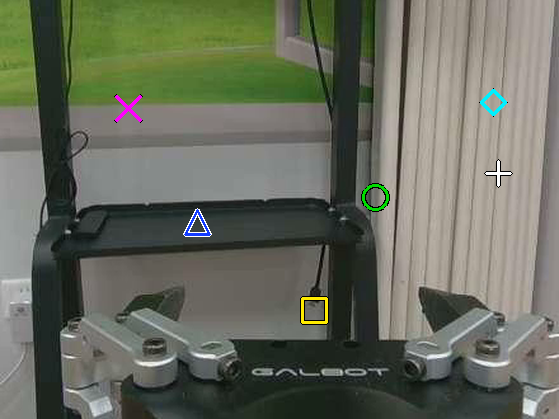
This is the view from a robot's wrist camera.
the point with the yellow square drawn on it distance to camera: 115 centimeters
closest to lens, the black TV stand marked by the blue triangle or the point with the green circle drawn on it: the black TV stand marked by the blue triangle
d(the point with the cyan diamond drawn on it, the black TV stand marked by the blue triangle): 62 centimeters
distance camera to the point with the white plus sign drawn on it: 101 centimeters
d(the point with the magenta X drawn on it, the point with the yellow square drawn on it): 60 centimeters
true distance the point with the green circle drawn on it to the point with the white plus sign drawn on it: 26 centimeters
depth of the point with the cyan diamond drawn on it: 97 centimeters
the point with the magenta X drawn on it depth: 95 centimeters
